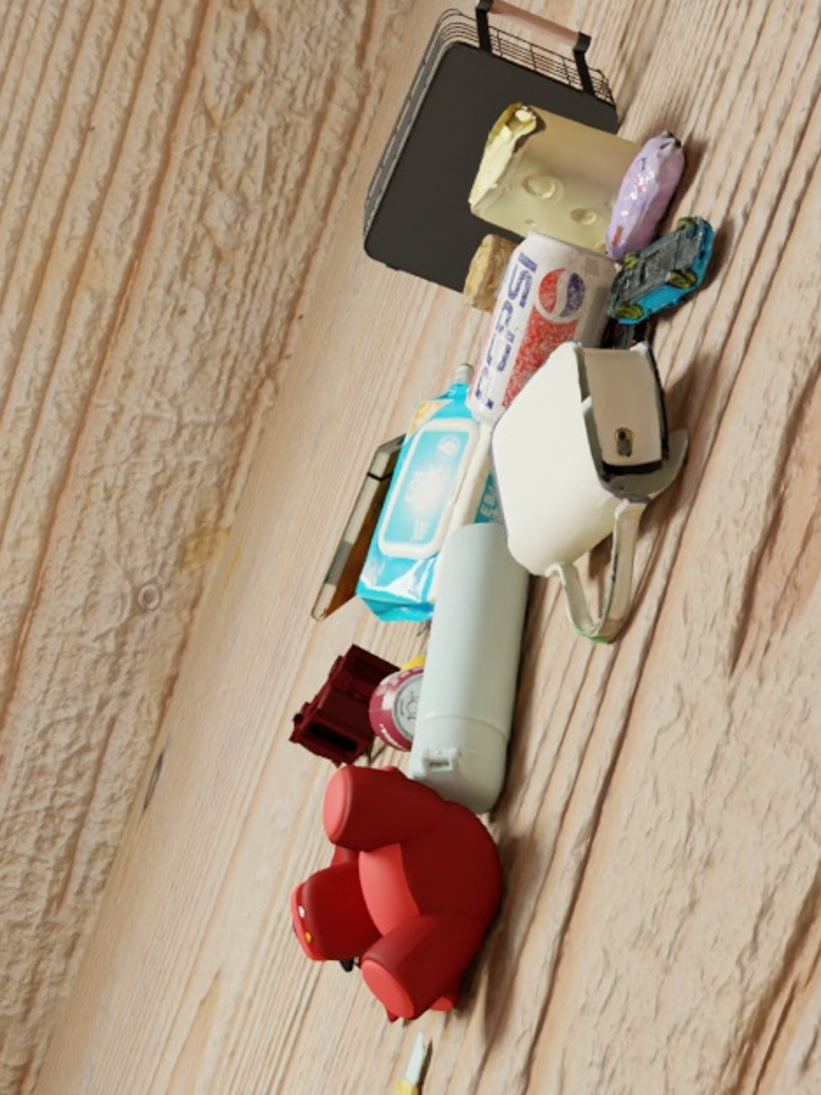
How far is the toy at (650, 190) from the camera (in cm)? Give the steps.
Opposite edges: (671, 135), (614, 260)
Real size across the line of sight ≈ 9.9 cm
Apparent size = √((671 - 614)² + (260 - 135)²) = 137 px
Focal length ≈ 1610 px
Distance = focal length · real size / apparent size = 1610 · 9.9 / 137 = 116.3 cm
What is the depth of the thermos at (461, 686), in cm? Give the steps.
Opposite edges: (492, 522), (452, 802)
Real size across the line of sight ≈ 19.7 cm
Apparent size = √((492 - 452)² + (802 - 522)²) = 283 px
Distance = focal length · real size / apparent size = 1610 · 19.7 / 283 = 112.1 cm
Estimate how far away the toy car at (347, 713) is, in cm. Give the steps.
Opposite edges: (373, 653), (319, 756)
Real size across the line of sight ≈ 10.6 cm
Apparent size = √((373 - 319)² + (756 - 653)²) = 116 px
Distance = focal length · real size / apparent size = 1610 · 10.6 / 116 = 147.1 cm
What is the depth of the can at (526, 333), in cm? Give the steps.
Opposite edges: (550, 237), (491, 421)
Real size across the line of sight ≈ 13.6 cm
Apparent size = √((550 - 491)² + (421 - 237)²) = 193 px
Distance = focal length · real size / apparent size = 1610 · 13.6 / 193 = 113.5 cm
